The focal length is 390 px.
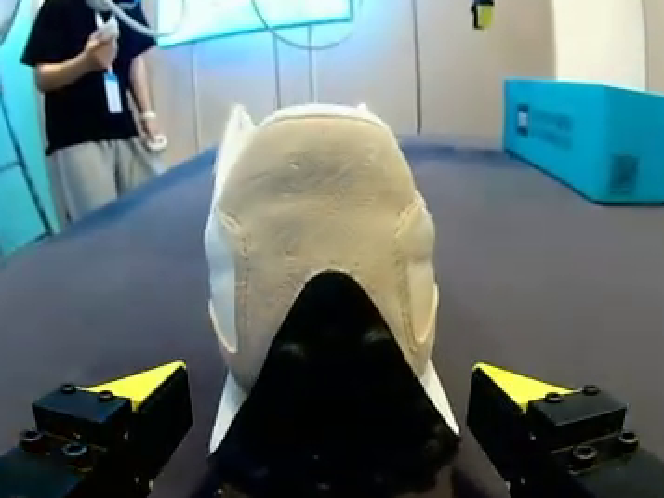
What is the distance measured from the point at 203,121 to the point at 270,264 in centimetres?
210.5

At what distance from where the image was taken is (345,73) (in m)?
1.848

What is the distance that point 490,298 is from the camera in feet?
0.768

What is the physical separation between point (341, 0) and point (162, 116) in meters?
1.165

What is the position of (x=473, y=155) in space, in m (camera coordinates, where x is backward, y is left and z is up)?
(-0.648, -0.251, 0.164)

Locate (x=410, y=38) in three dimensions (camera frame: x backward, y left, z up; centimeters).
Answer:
(-172.2, -39.2, 104.6)

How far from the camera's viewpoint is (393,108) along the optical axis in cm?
189.7

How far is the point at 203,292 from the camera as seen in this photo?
0.258m

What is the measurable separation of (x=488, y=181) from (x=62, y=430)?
520 mm

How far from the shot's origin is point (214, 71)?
1.838m

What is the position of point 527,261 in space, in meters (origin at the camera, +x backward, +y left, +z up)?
(-0.275, -0.150, -0.011)

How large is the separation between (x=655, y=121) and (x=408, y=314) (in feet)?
1.526

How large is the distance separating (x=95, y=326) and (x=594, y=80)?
2.020 meters

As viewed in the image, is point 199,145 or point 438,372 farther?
point 199,145

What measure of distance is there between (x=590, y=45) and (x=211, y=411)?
2.004 meters

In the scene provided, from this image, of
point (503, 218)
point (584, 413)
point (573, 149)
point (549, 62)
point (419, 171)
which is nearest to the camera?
point (584, 413)

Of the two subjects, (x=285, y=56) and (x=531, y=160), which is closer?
(x=531, y=160)

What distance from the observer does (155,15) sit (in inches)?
68.38

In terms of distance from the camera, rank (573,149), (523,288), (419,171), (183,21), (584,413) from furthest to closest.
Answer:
(183,21) → (419,171) → (573,149) → (523,288) → (584,413)

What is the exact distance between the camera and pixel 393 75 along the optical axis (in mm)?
1823

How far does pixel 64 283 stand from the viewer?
272 millimetres

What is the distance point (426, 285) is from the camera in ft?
0.385

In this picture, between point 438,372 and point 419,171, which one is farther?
point 419,171
